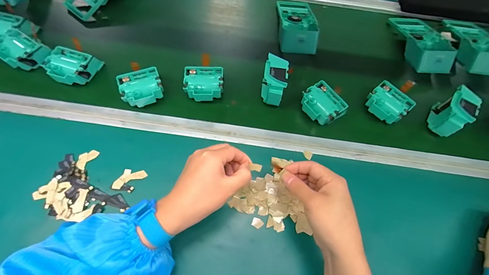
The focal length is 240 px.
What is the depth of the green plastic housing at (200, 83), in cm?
47.4
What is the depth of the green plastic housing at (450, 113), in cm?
45.3
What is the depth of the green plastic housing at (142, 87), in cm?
46.3
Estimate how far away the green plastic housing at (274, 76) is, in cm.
46.4
